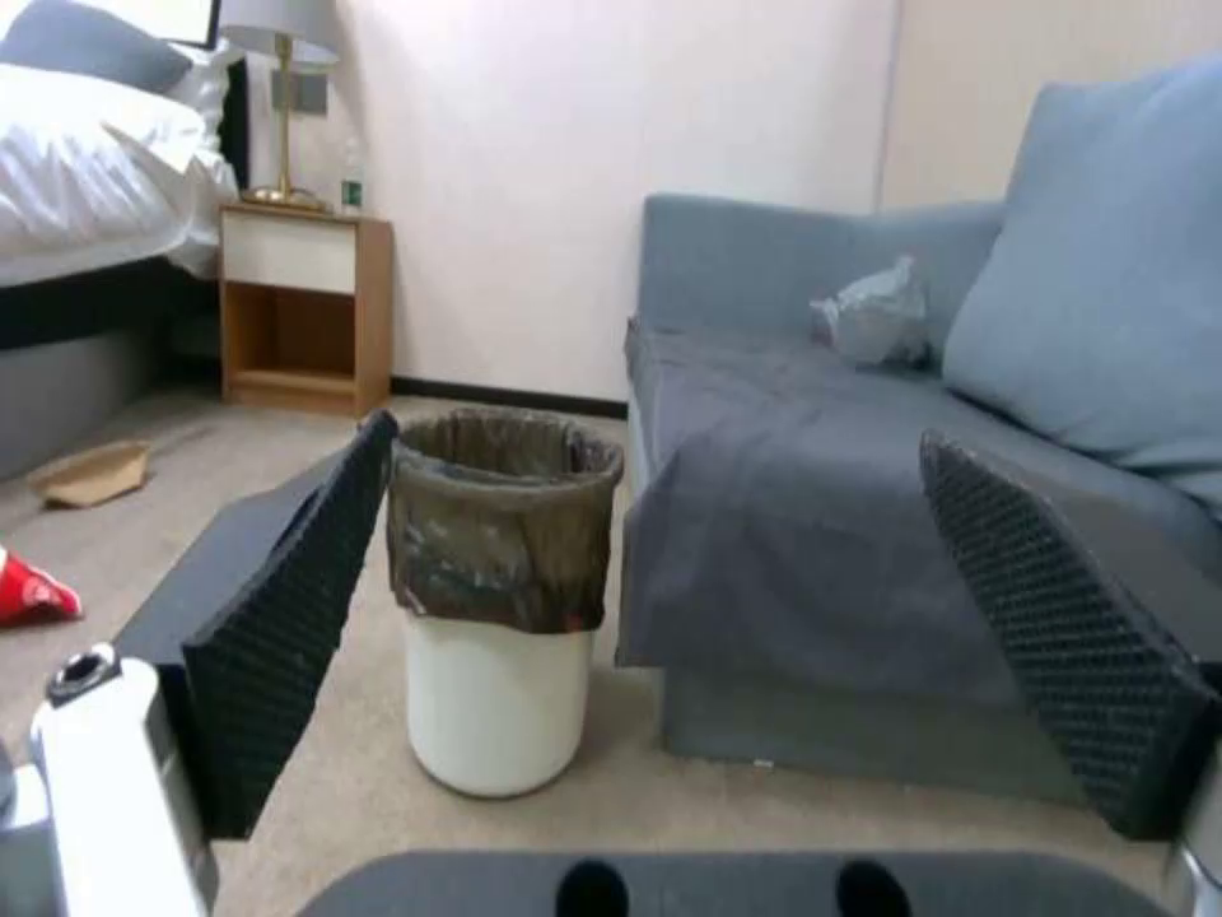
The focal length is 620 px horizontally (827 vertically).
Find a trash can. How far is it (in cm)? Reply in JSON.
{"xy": [498, 517], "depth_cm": 55.4}
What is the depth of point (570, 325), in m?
2.047
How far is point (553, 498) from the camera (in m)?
0.563
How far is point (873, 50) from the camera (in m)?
1.918
